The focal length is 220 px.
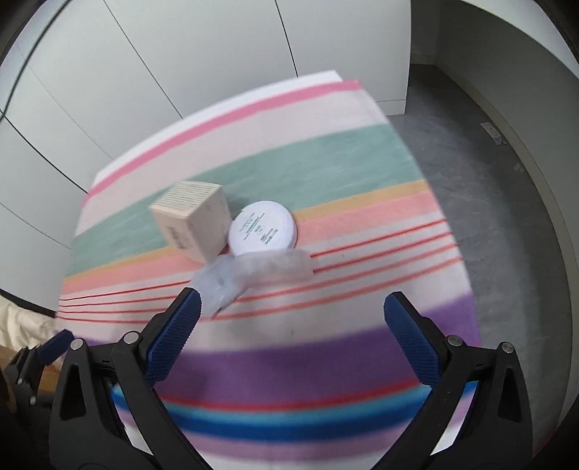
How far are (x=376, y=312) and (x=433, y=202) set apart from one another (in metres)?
0.113

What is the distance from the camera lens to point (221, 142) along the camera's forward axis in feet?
0.899

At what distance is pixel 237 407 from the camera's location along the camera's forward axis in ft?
0.455

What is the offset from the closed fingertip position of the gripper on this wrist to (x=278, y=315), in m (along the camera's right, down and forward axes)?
(-0.011, 0.033, 0.039)

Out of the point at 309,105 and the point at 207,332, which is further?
the point at 309,105

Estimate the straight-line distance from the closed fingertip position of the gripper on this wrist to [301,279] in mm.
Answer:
48

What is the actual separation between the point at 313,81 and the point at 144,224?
1.068 feet

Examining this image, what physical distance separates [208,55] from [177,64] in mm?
115

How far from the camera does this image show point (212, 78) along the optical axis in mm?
615

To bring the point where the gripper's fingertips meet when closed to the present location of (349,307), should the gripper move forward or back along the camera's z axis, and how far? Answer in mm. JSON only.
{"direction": "forward", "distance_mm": 29}

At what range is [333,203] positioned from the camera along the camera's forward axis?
198mm

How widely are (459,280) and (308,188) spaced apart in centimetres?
16.3

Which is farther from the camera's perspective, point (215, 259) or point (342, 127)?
point (342, 127)

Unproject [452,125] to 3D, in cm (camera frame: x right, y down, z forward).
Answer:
(74.2, -47.0, 73.6)

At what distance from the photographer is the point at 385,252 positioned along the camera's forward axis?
0.169 m

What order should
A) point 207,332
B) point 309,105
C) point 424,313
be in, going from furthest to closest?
point 309,105
point 207,332
point 424,313

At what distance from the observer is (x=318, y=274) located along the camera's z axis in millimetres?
175

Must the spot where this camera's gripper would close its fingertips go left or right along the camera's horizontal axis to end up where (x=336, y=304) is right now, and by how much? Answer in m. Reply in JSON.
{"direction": "right", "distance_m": 0.034}

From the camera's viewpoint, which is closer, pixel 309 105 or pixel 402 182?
pixel 402 182

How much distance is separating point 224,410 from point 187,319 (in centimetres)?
12.3

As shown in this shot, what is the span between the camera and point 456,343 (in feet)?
0.197

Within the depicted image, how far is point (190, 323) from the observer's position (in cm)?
9.6

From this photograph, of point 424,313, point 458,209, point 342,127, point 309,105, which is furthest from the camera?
point 458,209

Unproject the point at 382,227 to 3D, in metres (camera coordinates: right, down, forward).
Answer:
(0.078, -0.001, 0.178)

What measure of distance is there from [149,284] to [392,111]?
102.9cm

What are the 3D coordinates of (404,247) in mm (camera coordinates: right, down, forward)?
(94, 16, 166)

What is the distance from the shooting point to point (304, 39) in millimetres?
522
